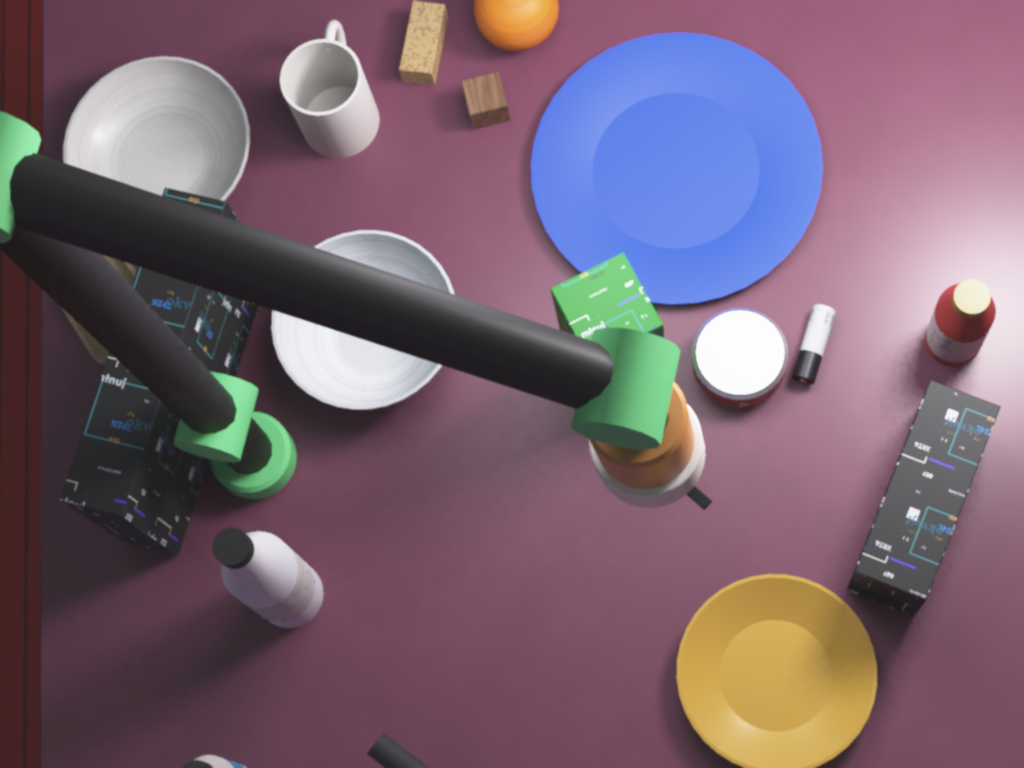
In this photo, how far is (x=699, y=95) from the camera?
1.824m

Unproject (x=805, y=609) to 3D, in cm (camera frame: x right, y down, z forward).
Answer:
(25.4, 19.5, 167.9)

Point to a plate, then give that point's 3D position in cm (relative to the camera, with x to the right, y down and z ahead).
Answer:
(678,165), at (15.5, -20.3, 180.7)

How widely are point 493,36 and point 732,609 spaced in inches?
22.66

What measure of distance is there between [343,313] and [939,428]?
0.671 metres

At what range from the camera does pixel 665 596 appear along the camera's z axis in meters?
1.705

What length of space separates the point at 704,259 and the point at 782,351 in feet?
0.395

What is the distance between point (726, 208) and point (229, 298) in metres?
0.462

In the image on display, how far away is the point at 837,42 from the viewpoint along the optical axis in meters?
1.830

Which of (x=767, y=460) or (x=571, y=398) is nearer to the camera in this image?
(x=571, y=398)

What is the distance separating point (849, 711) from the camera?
1649 millimetres

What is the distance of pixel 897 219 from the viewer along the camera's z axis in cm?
177.8

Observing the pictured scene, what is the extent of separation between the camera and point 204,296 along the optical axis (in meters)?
1.653

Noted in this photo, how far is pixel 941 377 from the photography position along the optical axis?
1734mm

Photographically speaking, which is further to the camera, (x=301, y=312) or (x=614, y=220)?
(x=614, y=220)

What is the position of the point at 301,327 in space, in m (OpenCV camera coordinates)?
(-0.193, -0.052, 1.779)

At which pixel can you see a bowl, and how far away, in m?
(162, 128), 1.865 m

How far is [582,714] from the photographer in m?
1.684
